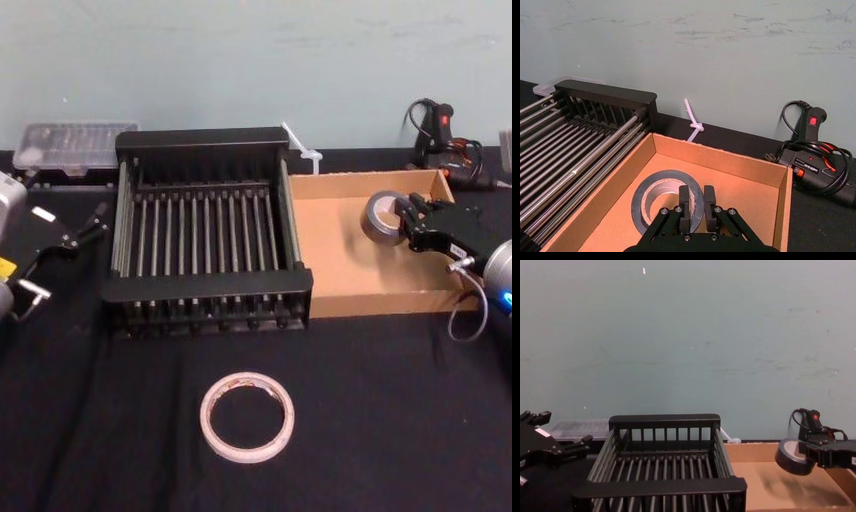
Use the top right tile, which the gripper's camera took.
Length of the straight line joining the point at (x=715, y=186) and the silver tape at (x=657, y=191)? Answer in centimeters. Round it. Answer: 12
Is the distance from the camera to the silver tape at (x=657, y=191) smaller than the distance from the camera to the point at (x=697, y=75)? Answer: yes
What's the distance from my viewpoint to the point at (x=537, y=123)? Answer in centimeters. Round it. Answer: 35
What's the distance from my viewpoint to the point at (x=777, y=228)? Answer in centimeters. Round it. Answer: 21
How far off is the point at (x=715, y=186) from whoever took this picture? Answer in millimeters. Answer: 282
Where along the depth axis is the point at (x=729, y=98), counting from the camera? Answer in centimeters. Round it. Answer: 35
